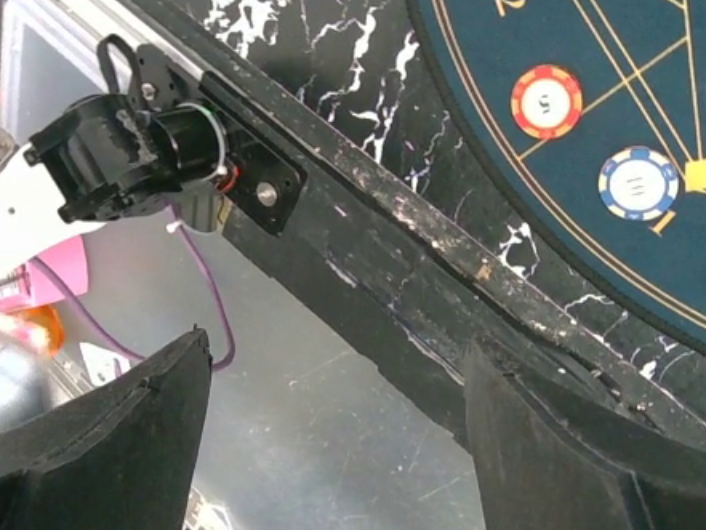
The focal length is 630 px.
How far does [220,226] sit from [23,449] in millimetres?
506

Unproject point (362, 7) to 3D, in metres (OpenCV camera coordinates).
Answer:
(0.006, -0.170, 0.413)

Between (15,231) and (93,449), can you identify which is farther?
(15,231)

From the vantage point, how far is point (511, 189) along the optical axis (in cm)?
39.8

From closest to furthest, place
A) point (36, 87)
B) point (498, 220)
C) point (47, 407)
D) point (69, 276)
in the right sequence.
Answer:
1. point (47, 407)
2. point (498, 220)
3. point (36, 87)
4. point (69, 276)

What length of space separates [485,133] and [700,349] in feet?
0.590

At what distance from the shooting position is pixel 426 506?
1.830 ft

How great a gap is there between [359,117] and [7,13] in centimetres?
44.5

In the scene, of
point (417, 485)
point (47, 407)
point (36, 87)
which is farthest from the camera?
point (36, 87)

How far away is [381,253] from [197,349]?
1.160 ft

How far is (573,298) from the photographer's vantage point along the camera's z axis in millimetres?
406

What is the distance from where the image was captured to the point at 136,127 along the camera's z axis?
17.16 inches

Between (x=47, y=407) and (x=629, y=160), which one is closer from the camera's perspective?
(x=47, y=407)

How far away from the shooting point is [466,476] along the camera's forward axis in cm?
51.5

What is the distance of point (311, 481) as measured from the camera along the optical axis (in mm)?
641

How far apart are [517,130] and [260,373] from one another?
36.3 cm

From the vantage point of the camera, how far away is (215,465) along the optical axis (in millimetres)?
740

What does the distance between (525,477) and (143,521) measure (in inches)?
2.43

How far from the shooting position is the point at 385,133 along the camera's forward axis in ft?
1.443

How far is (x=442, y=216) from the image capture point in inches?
17.34

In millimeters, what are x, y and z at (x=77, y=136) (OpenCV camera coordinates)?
(-187, -87, 420)

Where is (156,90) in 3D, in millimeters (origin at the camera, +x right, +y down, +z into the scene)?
(-173, -154, 548)

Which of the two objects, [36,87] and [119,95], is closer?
[119,95]
